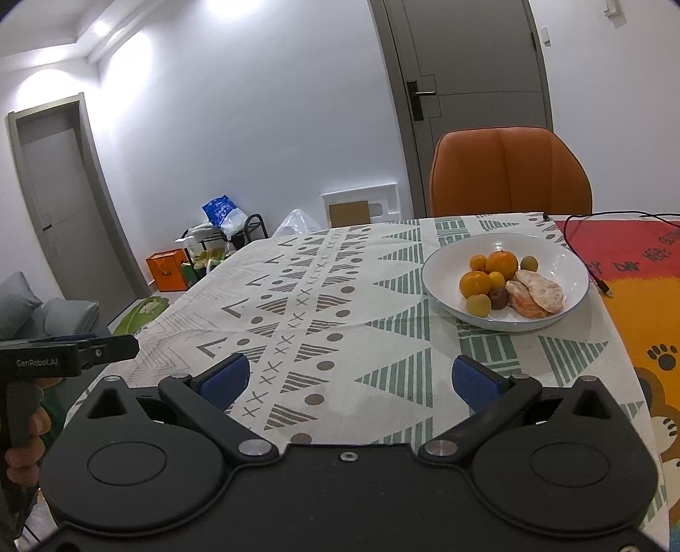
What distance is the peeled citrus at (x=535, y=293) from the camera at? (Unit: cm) 30.0 centimetres
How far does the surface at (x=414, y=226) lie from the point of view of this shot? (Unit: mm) 605 millimetres
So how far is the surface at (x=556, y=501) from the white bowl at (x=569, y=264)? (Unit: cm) 38.0 centimetres
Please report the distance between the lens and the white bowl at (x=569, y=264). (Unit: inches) 12.8 inches
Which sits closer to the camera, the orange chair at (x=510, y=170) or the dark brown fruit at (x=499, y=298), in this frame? the dark brown fruit
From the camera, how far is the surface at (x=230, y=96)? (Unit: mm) 1707 millimetres
